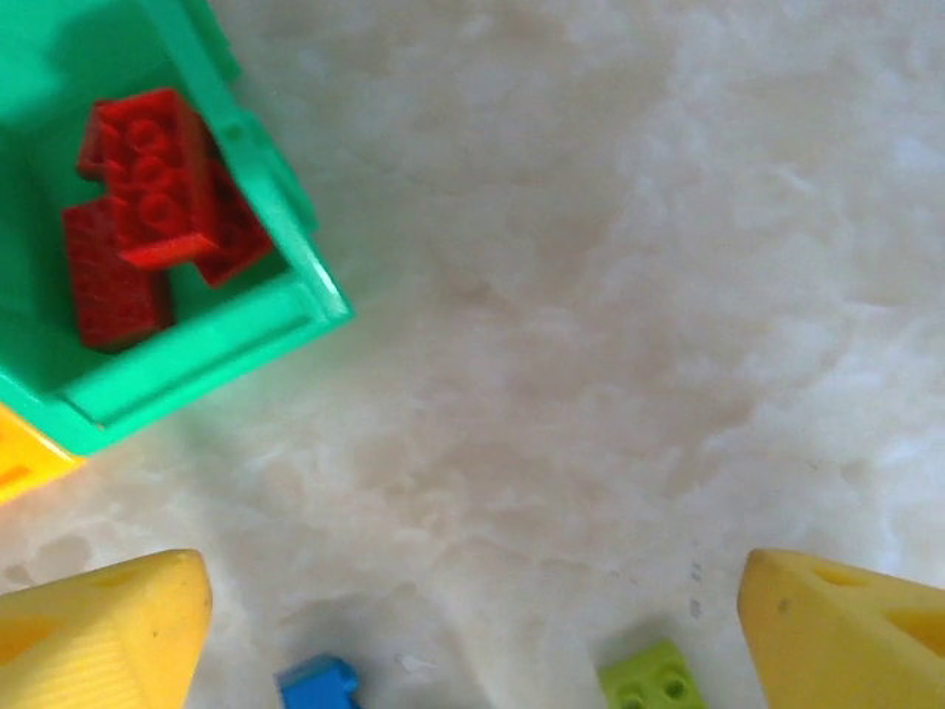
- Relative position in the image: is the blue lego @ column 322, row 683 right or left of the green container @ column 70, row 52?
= right
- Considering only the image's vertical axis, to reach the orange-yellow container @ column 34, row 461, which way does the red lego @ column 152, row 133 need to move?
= down
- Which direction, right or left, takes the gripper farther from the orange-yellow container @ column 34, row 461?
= right
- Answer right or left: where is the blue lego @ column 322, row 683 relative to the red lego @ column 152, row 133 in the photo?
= right
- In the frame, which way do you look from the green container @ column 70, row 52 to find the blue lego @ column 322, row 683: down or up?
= down
